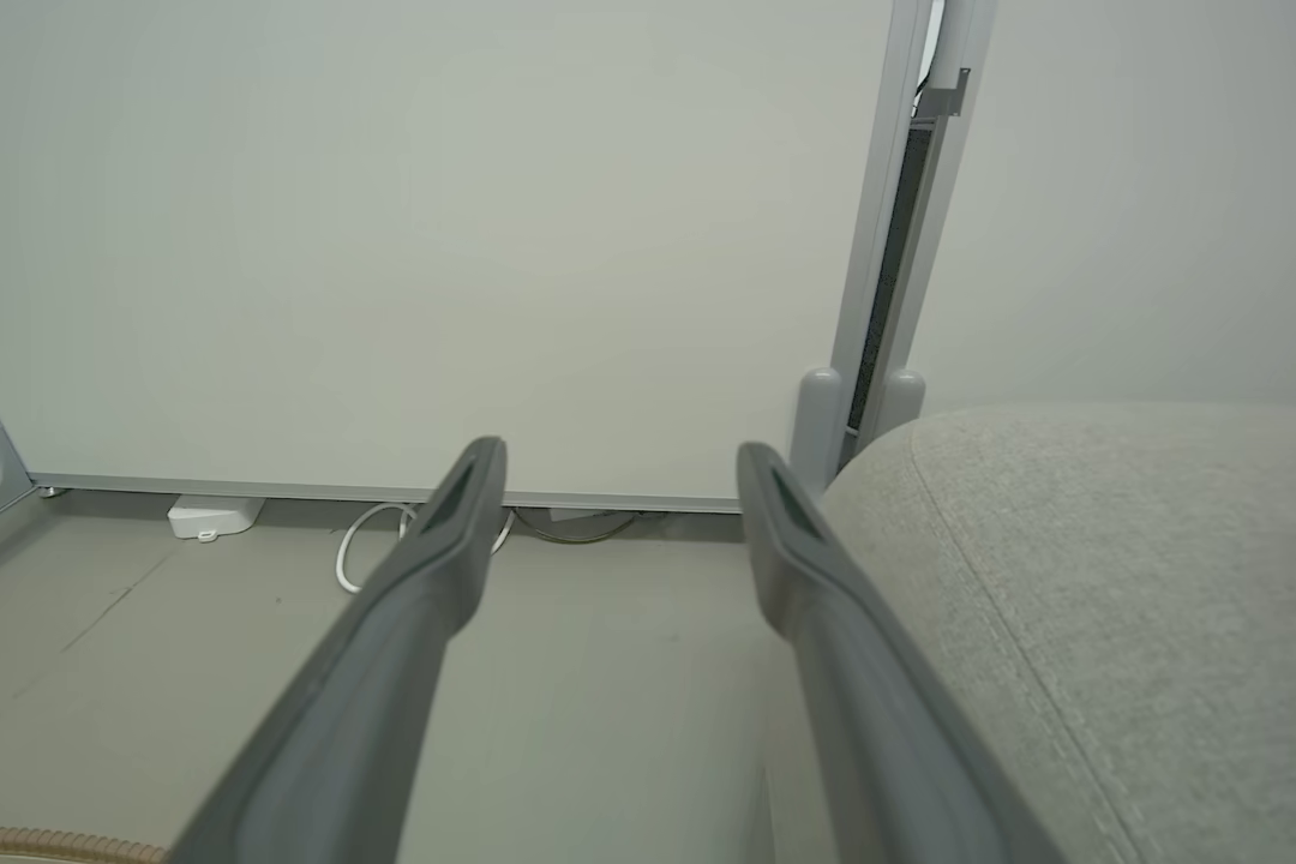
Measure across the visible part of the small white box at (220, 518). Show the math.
True size ≈ 9.9 cm
Edges: (168, 517), (254, 520)
Size in pixels = sqrt((254 - 168)^2 + (520 - 517)^2) = 86 px
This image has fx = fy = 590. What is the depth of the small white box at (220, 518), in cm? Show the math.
Distance = focal length * true size / size in pixels = 590 * 9.9 / 86 = 67.9 cm
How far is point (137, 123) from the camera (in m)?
0.494
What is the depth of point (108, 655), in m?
0.560
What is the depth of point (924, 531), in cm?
23.4
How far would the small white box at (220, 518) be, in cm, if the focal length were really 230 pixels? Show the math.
Distance = focal length * true size / size in pixels = 230 * 9.9 / 86 = 26.5 cm
